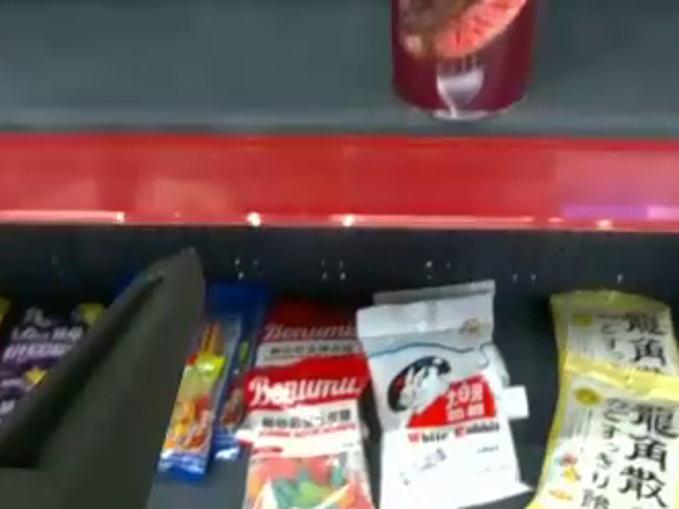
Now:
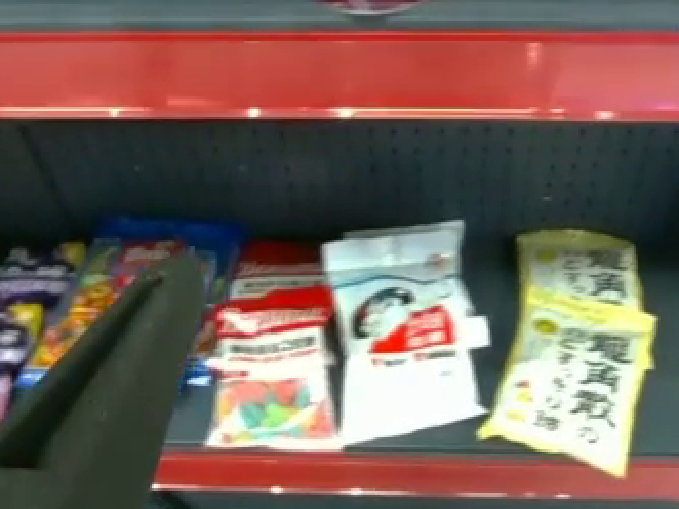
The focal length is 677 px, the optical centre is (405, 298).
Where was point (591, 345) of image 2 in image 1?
[635, 417]
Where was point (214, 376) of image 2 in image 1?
[244, 450]
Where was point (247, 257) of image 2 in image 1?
[273, 319]
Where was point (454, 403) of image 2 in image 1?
[496, 481]
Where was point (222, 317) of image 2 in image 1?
[252, 387]
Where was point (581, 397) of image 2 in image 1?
[629, 474]
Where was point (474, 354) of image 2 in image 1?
[514, 426]
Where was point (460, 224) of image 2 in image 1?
[491, 285]
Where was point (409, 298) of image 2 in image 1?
[446, 368]
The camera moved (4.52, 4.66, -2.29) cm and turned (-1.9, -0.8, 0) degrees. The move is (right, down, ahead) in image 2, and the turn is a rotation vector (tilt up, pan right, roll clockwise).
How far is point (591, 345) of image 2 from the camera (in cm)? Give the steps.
Same point in image 1: (635, 417)
Lens distortion: small
Without the rotation = (635, 417) rotated by (1.9, 0.8, 0) degrees = (644, 395)
Shift in x = 644 − 591 = 53 px
Pixels from centre = 644 − 405 = 239 px
Depth = (focal length × move right − pixels from centre × move ahead) / shift = (677 × 4.52 − 239 × (-2.29)) / 53 = (3060.04 − (-547.31)) / 53 = 3607.35 / 53 = 68.1 cm
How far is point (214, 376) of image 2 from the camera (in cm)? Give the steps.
Same point in image 1: (244, 450)
Lens distortion: small
Without the rotation = (244, 450) rotated by (1.9, 0.8, 0) degrees = (255, 426)
Shift in y = 426 − 376 = 50 px
Pixels from centre = 426 − 298 = 128 px
Depth = (focal length × move down − pixels from centre × move ahead) / shift = (677 × 4.66 − 128 × (-2.29)) / 50 = (3154.82 − (-293.12)) / 50 = 3447.94 / 50 = 69.0 cm
